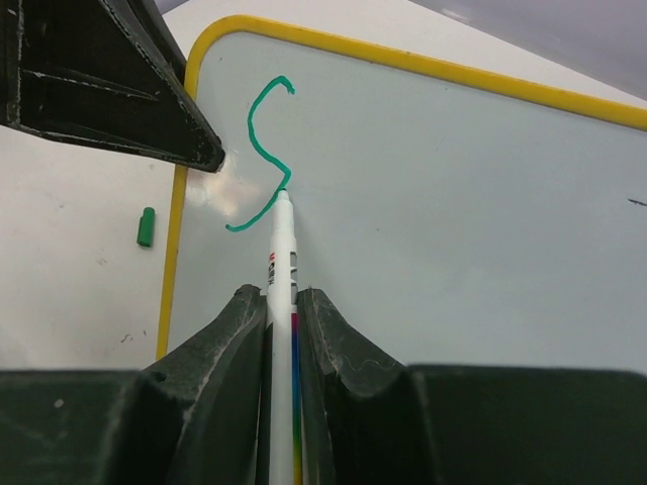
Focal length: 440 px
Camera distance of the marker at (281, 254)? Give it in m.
0.147
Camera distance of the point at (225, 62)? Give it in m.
0.175
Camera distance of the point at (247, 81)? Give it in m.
0.175
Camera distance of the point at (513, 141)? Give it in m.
0.161
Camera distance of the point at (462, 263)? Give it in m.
0.181
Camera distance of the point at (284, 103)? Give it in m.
0.175
